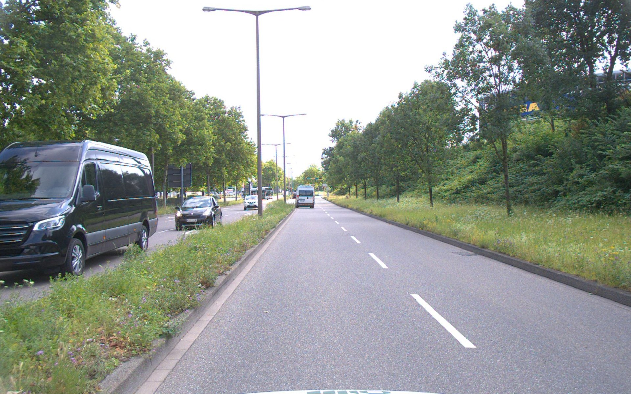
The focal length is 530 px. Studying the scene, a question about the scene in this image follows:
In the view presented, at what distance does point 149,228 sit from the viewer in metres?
14.1

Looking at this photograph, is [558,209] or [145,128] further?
[145,128]

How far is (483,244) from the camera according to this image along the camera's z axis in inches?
587

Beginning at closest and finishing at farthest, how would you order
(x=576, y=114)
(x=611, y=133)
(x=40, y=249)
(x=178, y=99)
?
(x=40, y=249)
(x=611, y=133)
(x=576, y=114)
(x=178, y=99)

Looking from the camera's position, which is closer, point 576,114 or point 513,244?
point 513,244

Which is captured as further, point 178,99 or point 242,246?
point 178,99

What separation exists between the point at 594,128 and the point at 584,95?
338 cm

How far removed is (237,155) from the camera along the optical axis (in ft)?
261

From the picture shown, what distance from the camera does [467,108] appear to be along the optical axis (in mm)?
25651

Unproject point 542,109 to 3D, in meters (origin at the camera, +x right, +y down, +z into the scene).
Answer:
(12.80, -4.63, 30.62)

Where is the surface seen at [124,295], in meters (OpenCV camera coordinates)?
(-2.38, 1.17, 6.45)

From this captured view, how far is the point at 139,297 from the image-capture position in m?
6.26

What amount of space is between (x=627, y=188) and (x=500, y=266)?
8.09m

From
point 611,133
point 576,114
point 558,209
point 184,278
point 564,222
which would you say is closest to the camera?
point 184,278

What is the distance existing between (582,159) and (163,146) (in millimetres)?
30901

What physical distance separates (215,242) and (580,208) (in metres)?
15.1

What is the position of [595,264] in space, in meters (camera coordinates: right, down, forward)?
(4.81, 1.18, 9.27)

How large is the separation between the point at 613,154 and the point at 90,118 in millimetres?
32074

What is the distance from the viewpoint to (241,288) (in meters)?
8.87

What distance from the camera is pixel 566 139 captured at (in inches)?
1100

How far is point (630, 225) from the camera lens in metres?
15.3

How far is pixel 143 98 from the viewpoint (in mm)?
36755

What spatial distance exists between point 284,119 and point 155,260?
53.5 meters
